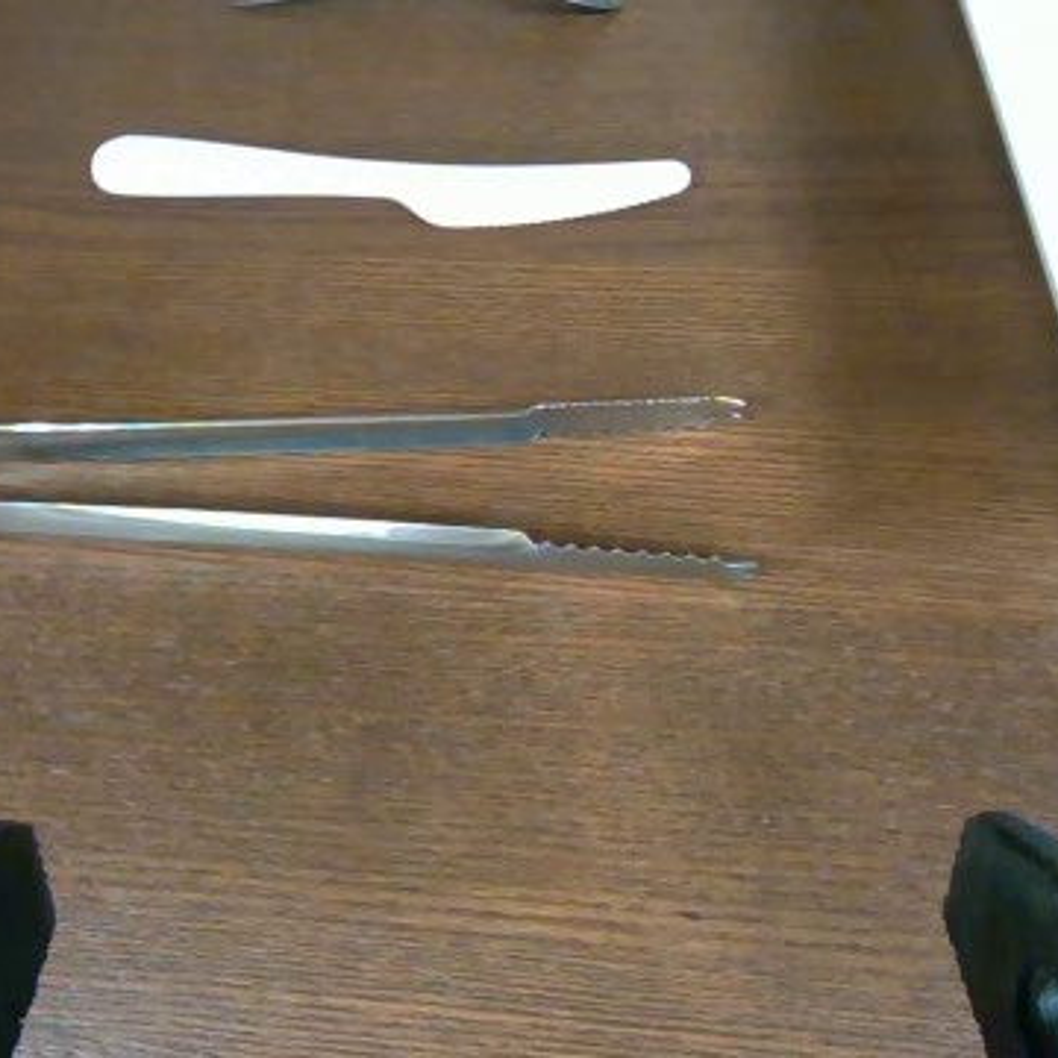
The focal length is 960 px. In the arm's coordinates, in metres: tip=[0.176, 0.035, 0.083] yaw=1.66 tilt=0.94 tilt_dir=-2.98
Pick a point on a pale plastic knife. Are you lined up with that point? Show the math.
Pale plastic knife: at (154, 166)
Where the gripper would land if it went straight down: (550, 942)
Error right in the picture ≈ -0.115 m
Error up in the picture ≈ 0.215 m
Picture right, in the arm's axes = (cos(yaw), sin(yaw)) = (cos(1.66), sin(1.66)) = (-0.089, 0.996)
Picture up, in the arm's axes = (-sin(yaw), cos(yaw)) = (-0.996, -0.089)
Move = error right · picture right + error up · picture up = -0.115 · (-0.089, 0.996) + 0.215 · (-0.996, -0.089) = (-0.204, -0.134) m
New position = tip + move = (0.176, 0.035) + (-0.204, -0.134) = (-0.028, -0.099) m
Distance to move = √((-0.204)² + (-0.134)²) = 0.244 m
Lined up (within 0.02 m)? 0.244 ≥ 0.02, so no
